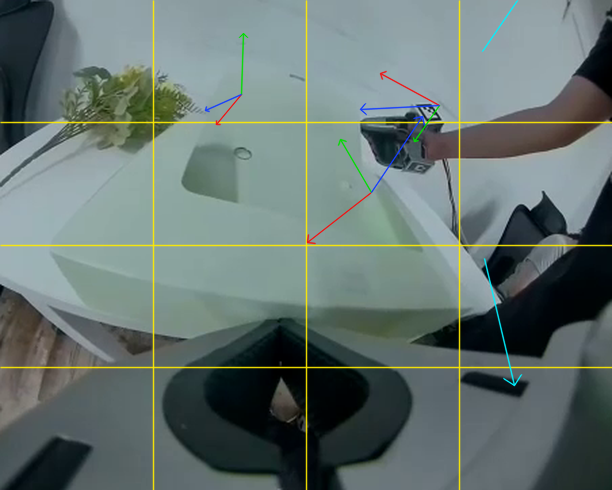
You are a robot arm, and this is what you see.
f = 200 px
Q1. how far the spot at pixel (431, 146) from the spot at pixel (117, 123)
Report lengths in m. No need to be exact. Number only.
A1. 0.56

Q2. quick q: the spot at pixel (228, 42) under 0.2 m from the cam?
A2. No.

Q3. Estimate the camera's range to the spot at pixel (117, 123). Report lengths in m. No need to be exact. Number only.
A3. 0.16

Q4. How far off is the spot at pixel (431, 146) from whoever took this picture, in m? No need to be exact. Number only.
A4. 0.38

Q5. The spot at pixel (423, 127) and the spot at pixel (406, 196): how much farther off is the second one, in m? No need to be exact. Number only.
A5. 0.18

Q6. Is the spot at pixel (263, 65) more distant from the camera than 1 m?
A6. No.

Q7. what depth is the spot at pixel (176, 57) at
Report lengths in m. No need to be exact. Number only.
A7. 0.34

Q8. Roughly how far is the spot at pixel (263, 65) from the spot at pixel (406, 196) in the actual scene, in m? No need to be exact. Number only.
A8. 0.55

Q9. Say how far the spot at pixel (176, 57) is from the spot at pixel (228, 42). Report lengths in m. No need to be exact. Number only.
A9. 0.15

